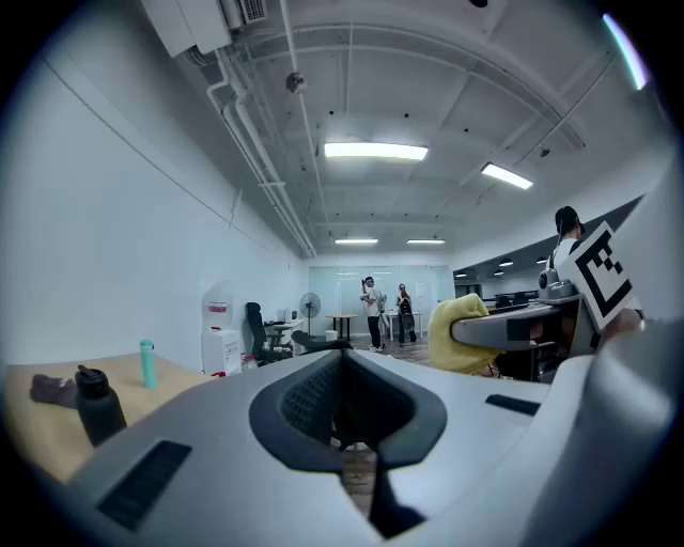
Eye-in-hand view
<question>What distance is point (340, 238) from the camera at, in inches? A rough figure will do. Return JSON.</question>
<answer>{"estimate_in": 209}</answer>
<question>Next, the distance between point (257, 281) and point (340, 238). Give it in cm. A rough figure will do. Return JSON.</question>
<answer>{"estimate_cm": 329}</answer>
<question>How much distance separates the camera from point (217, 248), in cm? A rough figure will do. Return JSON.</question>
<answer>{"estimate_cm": 166}</answer>
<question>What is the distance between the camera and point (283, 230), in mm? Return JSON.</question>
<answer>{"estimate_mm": 3707}</answer>
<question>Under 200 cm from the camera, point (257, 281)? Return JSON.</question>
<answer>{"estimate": false}</answer>
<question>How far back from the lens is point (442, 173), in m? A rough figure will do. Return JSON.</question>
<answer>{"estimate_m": 2.58}</answer>
